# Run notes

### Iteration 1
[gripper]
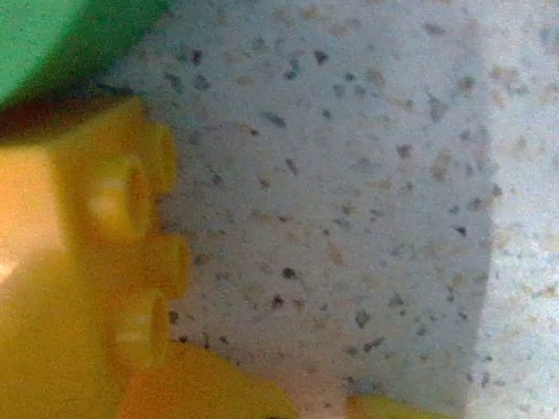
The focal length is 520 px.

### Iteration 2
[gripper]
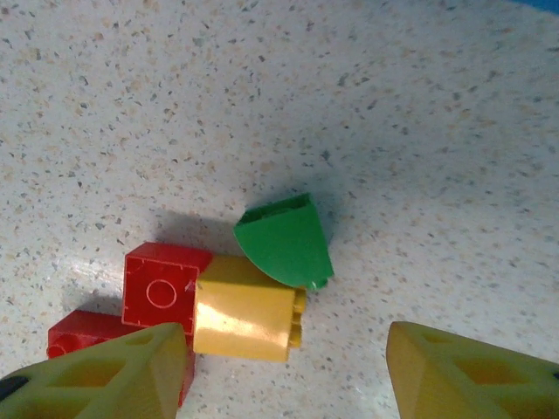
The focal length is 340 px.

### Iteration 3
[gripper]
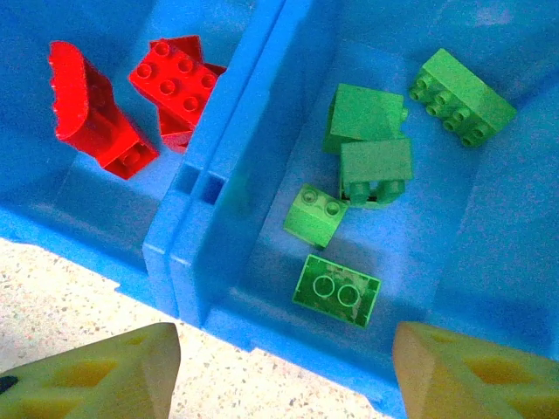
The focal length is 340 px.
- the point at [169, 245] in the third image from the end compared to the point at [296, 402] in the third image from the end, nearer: point at [169, 245] in the third image from the end
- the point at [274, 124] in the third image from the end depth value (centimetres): 7.5
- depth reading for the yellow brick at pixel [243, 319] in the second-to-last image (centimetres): 13.3
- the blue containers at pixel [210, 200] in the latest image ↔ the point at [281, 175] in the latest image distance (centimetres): 10.4
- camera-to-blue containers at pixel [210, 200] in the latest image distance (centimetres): 13.6
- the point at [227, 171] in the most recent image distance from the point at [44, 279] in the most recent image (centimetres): 20.0
